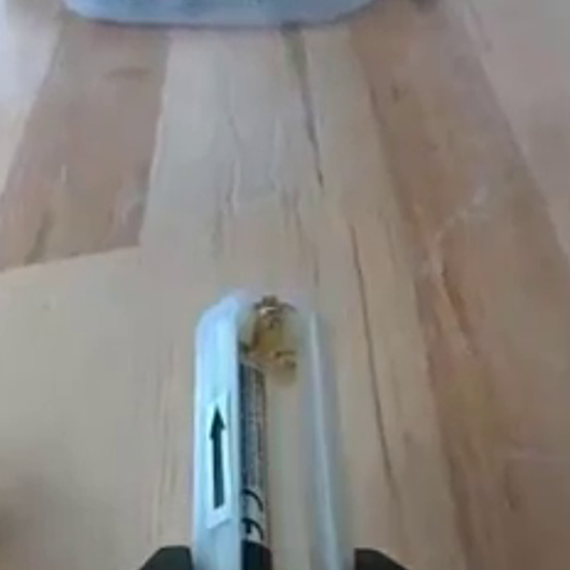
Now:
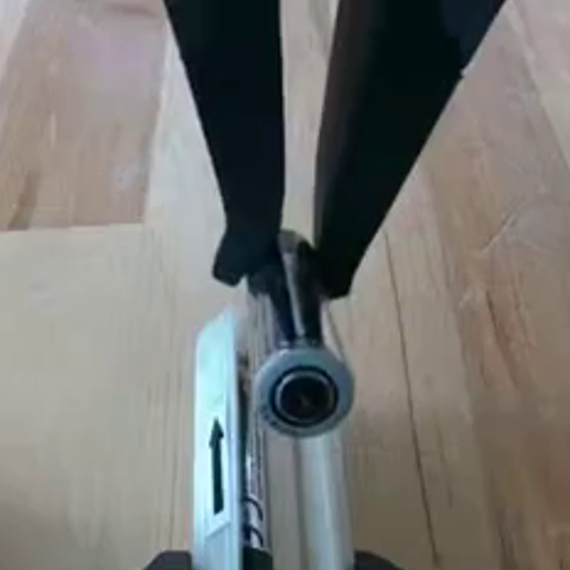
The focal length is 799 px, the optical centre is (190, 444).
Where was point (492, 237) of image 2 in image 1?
[449, 218]
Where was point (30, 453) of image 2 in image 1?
[44, 442]
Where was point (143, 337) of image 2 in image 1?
[140, 339]
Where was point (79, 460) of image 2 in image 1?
[85, 444]
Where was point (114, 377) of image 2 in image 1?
[114, 373]
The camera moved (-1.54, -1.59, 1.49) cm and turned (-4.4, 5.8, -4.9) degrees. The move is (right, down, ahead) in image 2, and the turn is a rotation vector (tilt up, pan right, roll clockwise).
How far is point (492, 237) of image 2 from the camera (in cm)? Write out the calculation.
In image 1: (449, 218)
Lens distortion: small
Corrected for the turn = (449, 218) rotated by (4.4, -5.8, 4.9) degrees = (388, 177)
Parallax in x = 388 - 492 = -104 px
Pixels from centre = 388 - 190 = 198 px
Depth = (focal length * move right - pixels from centre * move ahead) / parallax = (799 * (-1.54) - 198 * 1.49) / (-104) = (-1230.46 - 295.02) / (-104) = -1525.48 / (-104) = 14.7 cm
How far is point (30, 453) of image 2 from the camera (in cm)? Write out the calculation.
In image 1: (44, 442)
Lens distortion: small
Corrected for the turn = (44, 442) rotated by (4.4, -5.8, 4.9) degrees = (-39, 363)
Parallax in y = 363 - 453 = -90 px
Pixels from centre = 363 - 444 = -81 px
Depth = (focal length * move down - pixels from centre * move ahead) / parallax = (799 * (-1.59) - (-81) * 1.49) / (-90) = (-1270.41 - (-120.69)) / (-90) = -1149.72 / (-90) = 12.8 cm
